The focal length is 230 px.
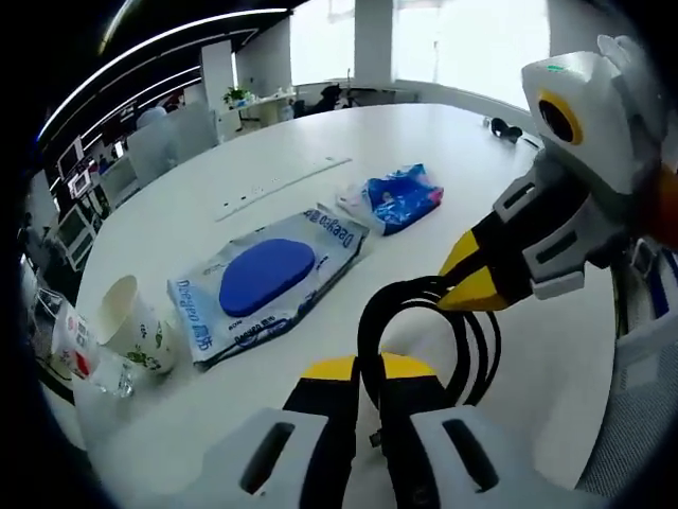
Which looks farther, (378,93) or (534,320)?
(378,93)

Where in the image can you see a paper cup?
(132, 323)

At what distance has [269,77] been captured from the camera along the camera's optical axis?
10.943 ft

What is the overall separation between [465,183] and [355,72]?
10.017ft

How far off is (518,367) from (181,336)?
330mm

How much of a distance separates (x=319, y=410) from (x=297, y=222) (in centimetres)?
23.9

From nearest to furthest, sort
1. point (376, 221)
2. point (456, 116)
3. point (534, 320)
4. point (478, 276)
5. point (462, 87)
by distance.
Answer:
1. point (478, 276)
2. point (534, 320)
3. point (376, 221)
4. point (456, 116)
5. point (462, 87)

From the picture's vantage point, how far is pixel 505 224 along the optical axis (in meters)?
0.118

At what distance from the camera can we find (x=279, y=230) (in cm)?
25.8

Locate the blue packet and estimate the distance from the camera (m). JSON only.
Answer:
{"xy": [400, 196], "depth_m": 0.305}

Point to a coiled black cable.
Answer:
(424, 329)

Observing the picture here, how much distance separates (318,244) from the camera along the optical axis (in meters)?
0.246

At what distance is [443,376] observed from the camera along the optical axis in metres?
0.154

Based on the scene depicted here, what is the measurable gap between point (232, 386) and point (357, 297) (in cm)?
14.1

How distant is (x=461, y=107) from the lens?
5.608 feet

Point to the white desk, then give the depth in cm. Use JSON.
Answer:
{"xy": [318, 138], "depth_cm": 55.9}

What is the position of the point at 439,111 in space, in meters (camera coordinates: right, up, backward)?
(0.463, 0.877, -1.045)

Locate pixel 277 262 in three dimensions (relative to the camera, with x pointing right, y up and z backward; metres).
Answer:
(-0.086, -0.001, -0.222)

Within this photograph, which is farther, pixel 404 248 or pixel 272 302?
pixel 404 248

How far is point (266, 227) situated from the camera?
0.856ft

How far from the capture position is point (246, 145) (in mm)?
586
